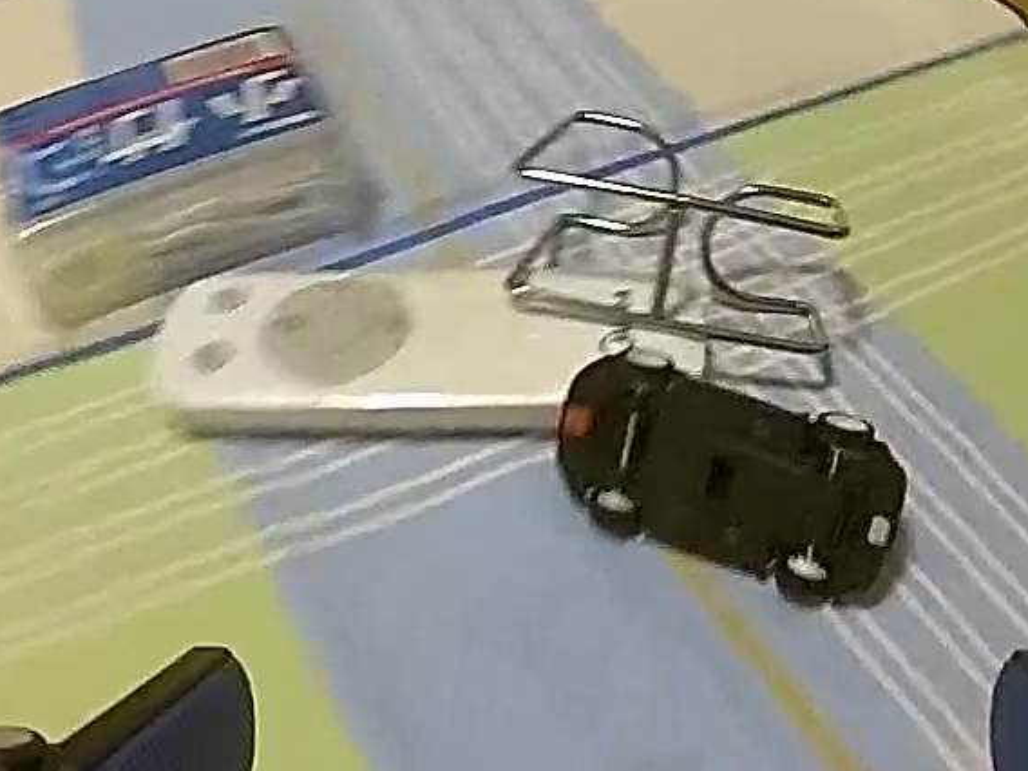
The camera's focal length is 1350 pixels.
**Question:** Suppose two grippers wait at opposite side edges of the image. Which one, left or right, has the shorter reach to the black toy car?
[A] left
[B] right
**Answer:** B

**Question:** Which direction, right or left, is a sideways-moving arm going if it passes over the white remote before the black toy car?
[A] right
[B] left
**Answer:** A

